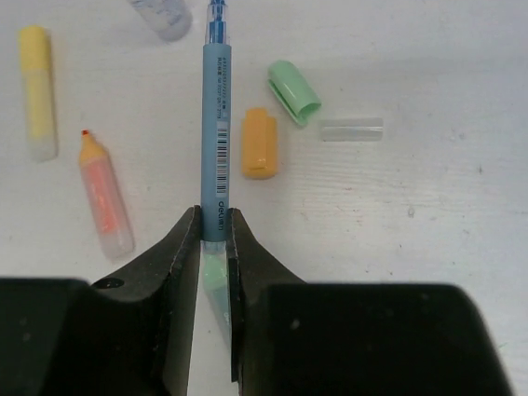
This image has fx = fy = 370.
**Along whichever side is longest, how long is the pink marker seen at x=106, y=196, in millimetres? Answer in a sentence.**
Based on the photo, the length of the pink marker seen at x=106, y=196 is estimated at 105 millimeters.

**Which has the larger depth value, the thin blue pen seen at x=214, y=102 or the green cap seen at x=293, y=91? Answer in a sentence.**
Between the green cap seen at x=293, y=91 and the thin blue pen seen at x=214, y=102, the one that lies farther from the camera is the green cap.

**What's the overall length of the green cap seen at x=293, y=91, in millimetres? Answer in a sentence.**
The longest measurement of the green cap seen at x=293, y=91 is around 43 millimeters.

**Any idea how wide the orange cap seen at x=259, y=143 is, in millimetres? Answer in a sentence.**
The span of the orange cap seen at x=259, y=143 from edge to edge is 24 millimeters.

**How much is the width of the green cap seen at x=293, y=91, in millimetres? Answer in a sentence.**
A grasp on the green cap seen at x=293, y=91 requires a jaw opening of about 21 millimeters.

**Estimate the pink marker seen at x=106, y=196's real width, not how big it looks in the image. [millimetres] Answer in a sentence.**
In reality, the pink marker seen at x=106, y=196 is 24 millimeters wide.

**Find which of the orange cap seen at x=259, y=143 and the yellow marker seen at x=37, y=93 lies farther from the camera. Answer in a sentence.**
Comparing the orange cap seen at x=259, y=143 with the yellow marker seen at x=37, y=93, the object at greater depth is the yellow marker.

